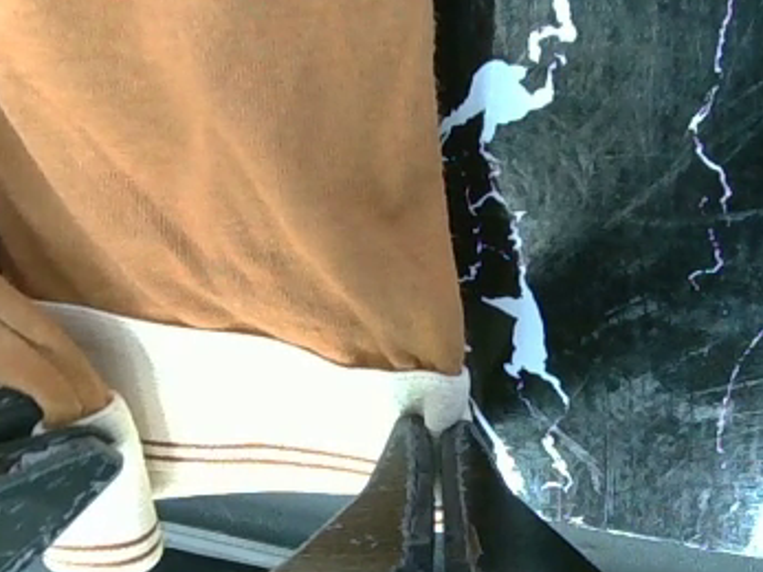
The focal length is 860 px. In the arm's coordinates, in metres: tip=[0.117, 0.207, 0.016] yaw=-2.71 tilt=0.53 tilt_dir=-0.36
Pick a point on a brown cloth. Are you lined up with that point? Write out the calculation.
Brown cloth: at (86, 49)
Going straight down, the gripper lands at: (457, 417)
Error right in the picture ≈ -0.046 m
Error up in the picture ≈ 0.065 m
Picture right, in the arm's axes = (cos(yaw), sin(yaw)) = (cos(-2.71), sin(-2.71)) = (-0.908, -0.418)
Picture up, in the arm's axes = (-sin(yaw), cos(yaw)) = (0.418, -0.908)
Move = error right · picture right + error up · picture up = -0.046 · (-0.908, -0.418) + 0.065 · (0.418, -0.908) = (0.069, -0.040) m
New position = tip + move = (0.117, 0.207) + (0.069, -0.040) = (0.186, 0.167) m
Distance to move = √(0.069² + (-0.040)²) = 0.080 m
Lined up (within 0.02 m)? 0.080 ≥ 0.02, so no
